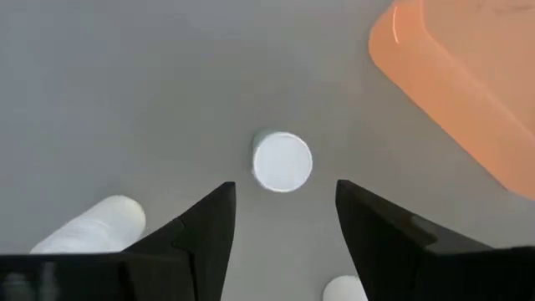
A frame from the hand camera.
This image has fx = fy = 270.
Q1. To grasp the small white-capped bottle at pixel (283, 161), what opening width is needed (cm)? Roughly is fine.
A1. roughly 3 cm

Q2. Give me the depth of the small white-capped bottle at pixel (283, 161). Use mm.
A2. It's roughly 124 mm from the lens.

